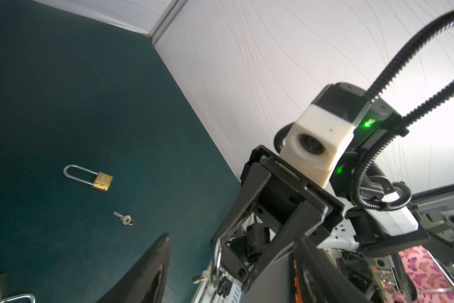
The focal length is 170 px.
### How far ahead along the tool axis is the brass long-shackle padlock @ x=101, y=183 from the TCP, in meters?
Approx. 0.204 meters

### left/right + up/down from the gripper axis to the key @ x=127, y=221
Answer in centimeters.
20.5 centimeters to the left; 19.0 centimeters down

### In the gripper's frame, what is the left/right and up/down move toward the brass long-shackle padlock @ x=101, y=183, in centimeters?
24.5 centimeters to the left; 11.8 centimeters down

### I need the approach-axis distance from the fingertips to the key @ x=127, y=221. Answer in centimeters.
Approx. 18.2 centimeters

